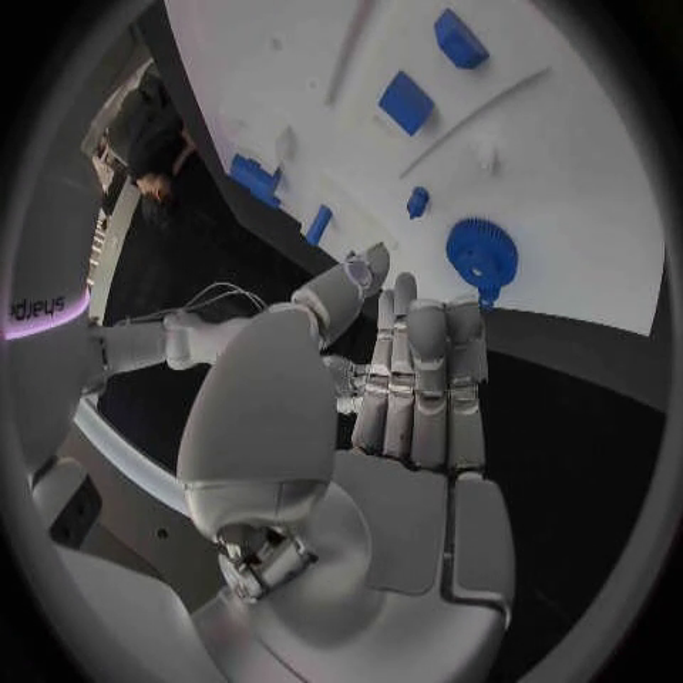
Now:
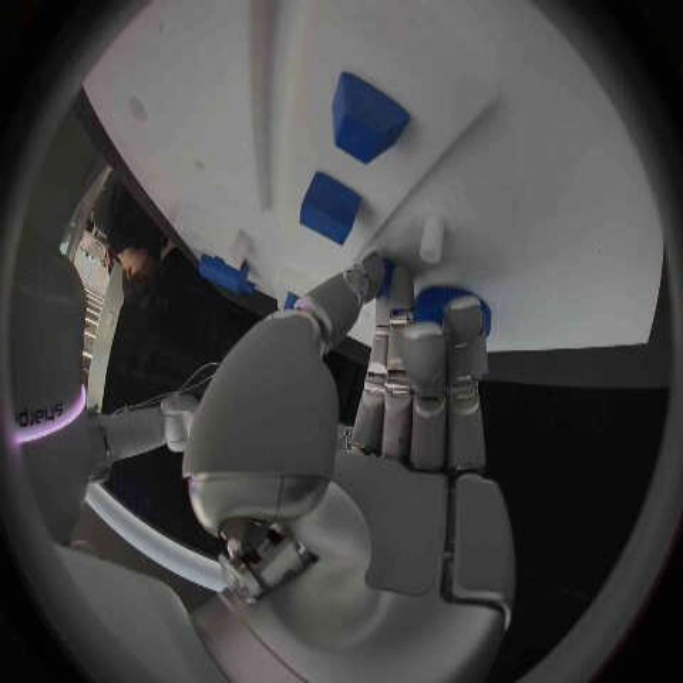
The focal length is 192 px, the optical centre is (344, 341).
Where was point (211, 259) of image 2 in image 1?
[244, 160]
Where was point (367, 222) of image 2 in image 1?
[431, 131]
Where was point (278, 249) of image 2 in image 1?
[323, 154]
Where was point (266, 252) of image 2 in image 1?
[309, 157]
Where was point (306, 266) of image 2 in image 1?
[348, 177]
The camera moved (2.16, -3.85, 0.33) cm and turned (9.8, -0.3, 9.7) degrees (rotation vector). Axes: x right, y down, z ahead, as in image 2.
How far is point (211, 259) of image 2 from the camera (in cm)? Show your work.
Match in image 1: (244, 160)
Lens distortion: too large to triangulate
Estimated depth ≈ 19.4 cm
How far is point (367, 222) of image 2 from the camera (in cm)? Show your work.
Match in image 1: (431, 131)
Lens distortion: too large to triangulate
Estimated depth ≈ 8.8 cm
